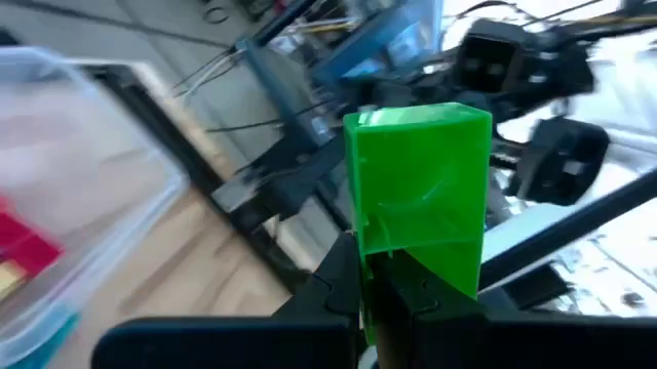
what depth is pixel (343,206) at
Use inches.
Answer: Estimated at 44.2 in.
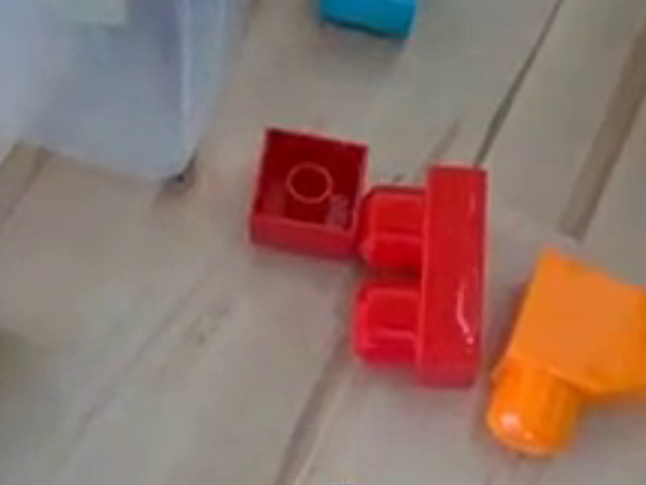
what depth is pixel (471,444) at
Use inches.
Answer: Estimated at 11.9 in.
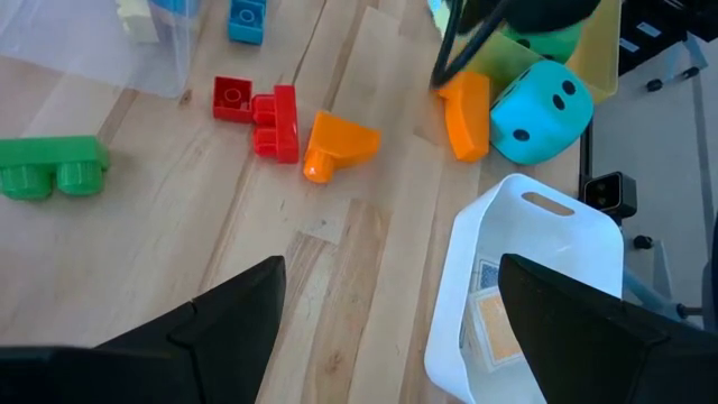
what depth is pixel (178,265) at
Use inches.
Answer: Estimated at 11.3 in.
